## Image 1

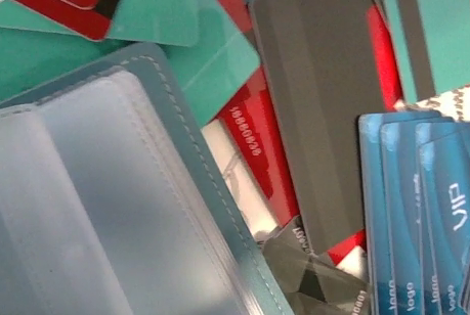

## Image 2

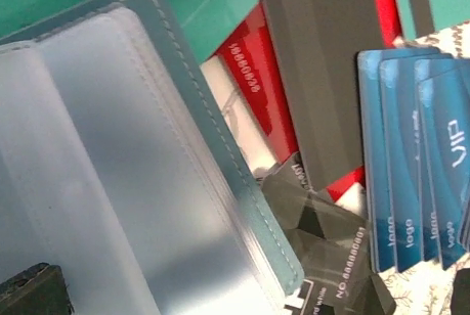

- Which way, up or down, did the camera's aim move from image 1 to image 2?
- down
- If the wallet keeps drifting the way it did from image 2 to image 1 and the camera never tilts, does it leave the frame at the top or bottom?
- bottom
